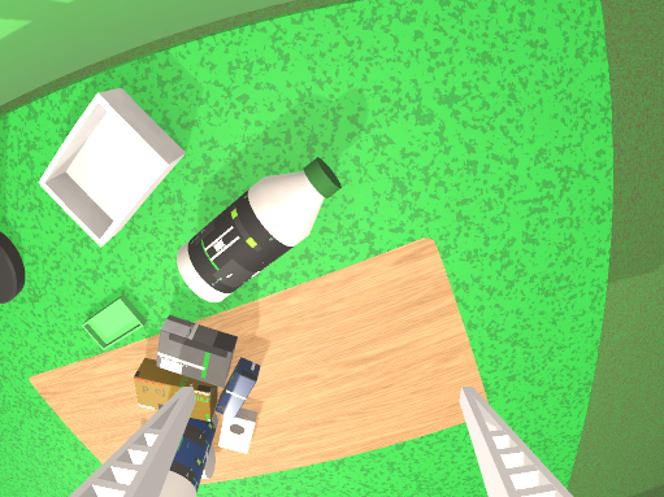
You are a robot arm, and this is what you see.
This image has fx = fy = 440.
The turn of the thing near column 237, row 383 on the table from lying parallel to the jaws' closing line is 61°.
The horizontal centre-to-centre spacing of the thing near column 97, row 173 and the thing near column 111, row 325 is 7.0 in.
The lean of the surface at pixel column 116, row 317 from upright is 90°.
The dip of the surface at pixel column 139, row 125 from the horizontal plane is 89°.
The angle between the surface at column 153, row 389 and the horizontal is 1°.
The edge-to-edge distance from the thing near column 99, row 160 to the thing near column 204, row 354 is 3.9 in.
